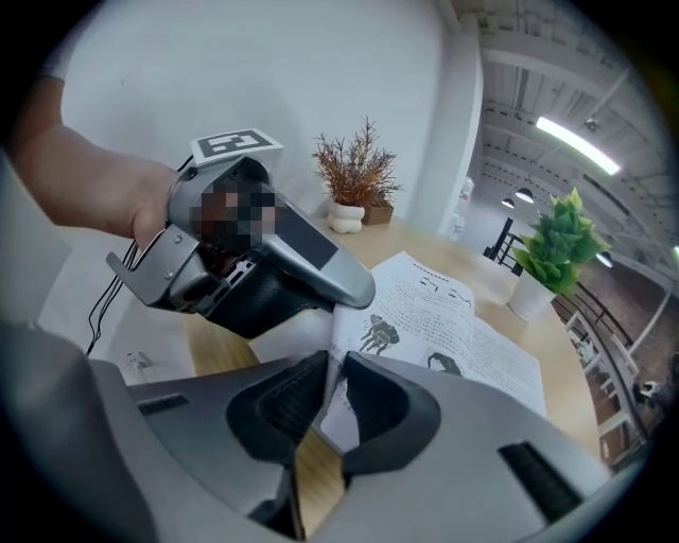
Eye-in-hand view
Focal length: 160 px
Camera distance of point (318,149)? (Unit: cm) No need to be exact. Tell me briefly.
From the viewpoint of this photo, point (318,149) is 47 centimeters away.

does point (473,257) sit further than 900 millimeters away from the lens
No

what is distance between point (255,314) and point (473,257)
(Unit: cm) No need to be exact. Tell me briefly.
The vector from point (255,314) to point (473,257) has a length of 66 centimeters.

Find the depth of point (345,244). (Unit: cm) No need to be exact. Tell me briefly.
Point (345,244) appears at a camera distance of 41 centimeters.

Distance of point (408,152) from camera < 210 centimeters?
Yes

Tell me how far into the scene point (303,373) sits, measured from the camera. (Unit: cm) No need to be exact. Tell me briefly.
Point (303,373) has a depth from the camera of 6 centimeters.

